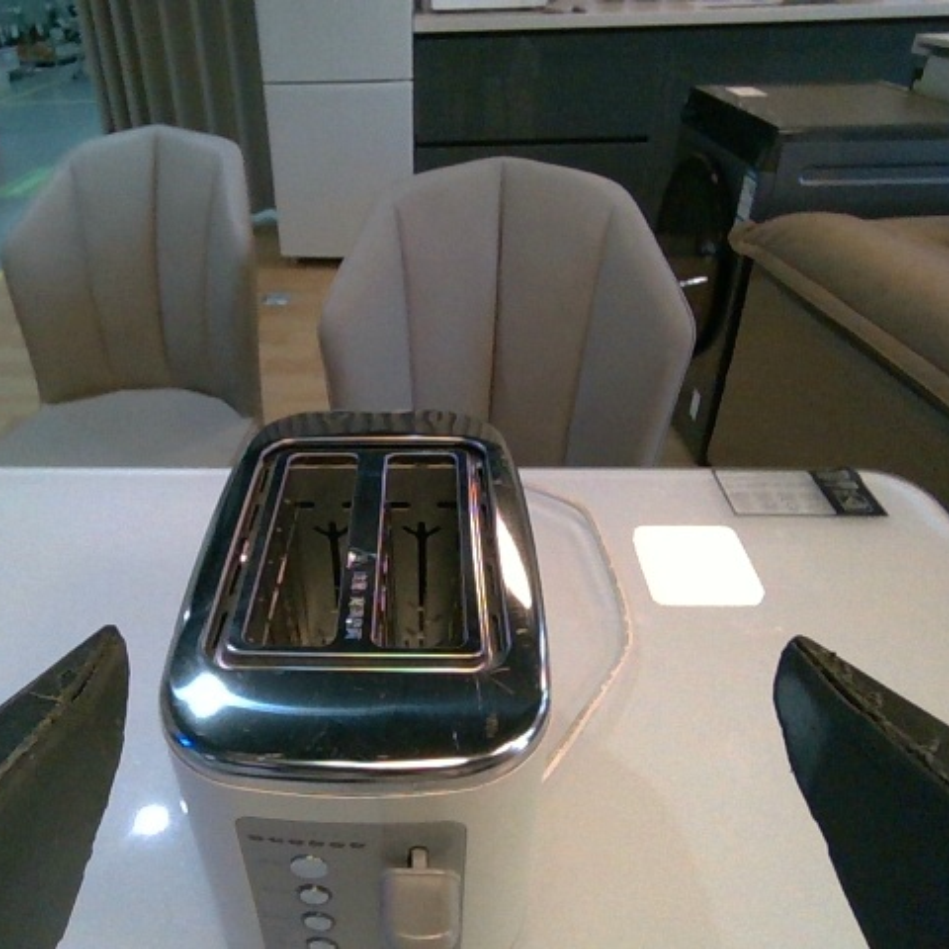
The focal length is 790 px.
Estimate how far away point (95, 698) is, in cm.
8.8
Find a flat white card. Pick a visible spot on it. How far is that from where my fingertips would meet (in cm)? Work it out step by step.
Where the fingertips would meet: at (447, 660), depth ≈ 10.0 cm
Flat white card: at (696, 564), depth ≈ 65.0 cm
Forward = object depth - fingertip depth = 65.0 - 10.0 = 55.0 cm
Right of the fingertips ≈ 25.0 cm
Down from the fingertips ≈ 4.4 cm
Distance = √(forward² + right² + down²) = √(55.0² + 25.0² + 4.4²) = 60.6 cm
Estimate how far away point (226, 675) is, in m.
0.298
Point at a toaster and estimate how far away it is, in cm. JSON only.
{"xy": [356, 675], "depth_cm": 29.4}
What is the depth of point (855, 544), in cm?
67.2
